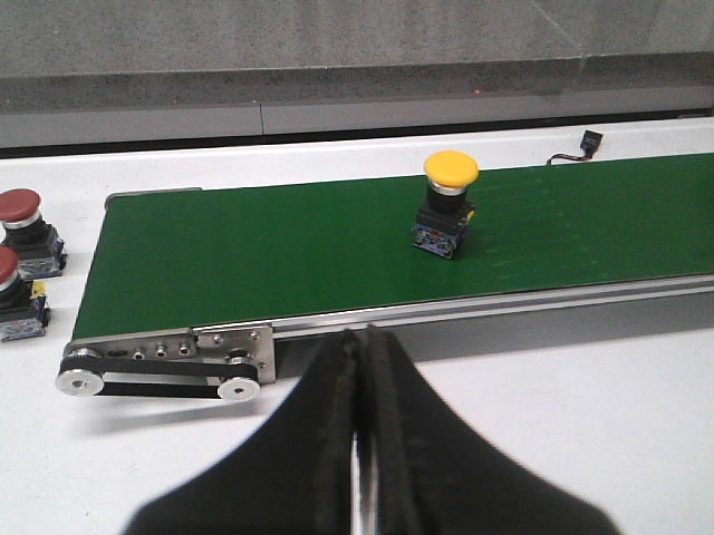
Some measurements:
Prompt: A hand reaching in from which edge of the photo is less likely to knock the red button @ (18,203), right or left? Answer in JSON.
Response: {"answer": "right"}

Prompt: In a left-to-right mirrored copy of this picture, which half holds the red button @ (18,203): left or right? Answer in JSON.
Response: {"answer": "right"}

